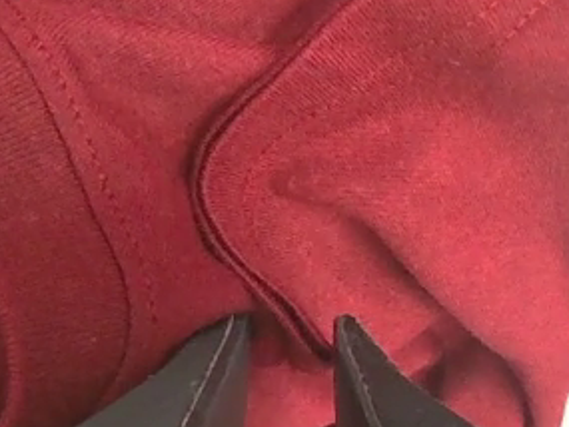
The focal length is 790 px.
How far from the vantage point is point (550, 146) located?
152 mm

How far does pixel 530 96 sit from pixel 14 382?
0.342 feet

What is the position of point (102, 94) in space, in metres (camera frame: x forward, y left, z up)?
(0.133, 0.031, 0.020)

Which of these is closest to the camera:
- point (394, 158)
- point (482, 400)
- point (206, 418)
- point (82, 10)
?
point (206, 418)

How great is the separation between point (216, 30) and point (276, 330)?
6.4 centimetres

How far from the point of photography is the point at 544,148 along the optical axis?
0.501 feet

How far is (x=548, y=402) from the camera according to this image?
18.4cm

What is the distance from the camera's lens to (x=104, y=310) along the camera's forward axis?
13.4 cm

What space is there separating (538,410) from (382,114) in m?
0.088

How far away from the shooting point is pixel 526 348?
0.565 ft

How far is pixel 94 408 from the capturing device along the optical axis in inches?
5.32

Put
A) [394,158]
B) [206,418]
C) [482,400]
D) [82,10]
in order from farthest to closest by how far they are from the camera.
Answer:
[482,400] > [394,158] > [82,10] > [206,418]

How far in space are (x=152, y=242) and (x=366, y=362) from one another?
46mm

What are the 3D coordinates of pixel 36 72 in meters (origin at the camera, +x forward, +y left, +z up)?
(0.125, 0.039, 0.022)

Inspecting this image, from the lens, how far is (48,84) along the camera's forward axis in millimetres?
126

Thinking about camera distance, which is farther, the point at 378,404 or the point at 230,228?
the point at 230,228

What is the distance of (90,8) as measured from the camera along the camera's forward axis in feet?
0.432

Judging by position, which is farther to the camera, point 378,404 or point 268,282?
point 268,282

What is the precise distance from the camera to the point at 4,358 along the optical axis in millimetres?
132

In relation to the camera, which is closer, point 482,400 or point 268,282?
point 268,282

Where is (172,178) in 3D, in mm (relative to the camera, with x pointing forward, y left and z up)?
(141, 20, 6)

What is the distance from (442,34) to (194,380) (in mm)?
72
